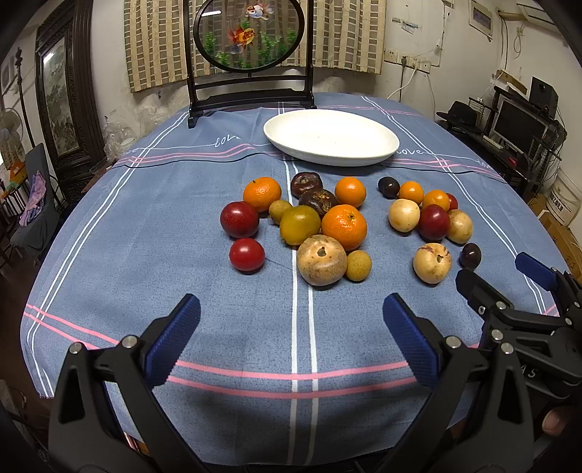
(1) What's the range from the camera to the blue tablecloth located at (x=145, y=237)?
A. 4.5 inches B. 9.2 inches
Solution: B. 9.2 inches
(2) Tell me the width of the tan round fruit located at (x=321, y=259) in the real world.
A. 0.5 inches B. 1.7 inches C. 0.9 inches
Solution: B. 1.7 inches
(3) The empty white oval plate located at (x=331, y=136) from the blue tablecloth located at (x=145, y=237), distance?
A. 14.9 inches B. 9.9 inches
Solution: A. 14.9 inches
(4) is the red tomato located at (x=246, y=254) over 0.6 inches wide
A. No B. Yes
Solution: B. Yes
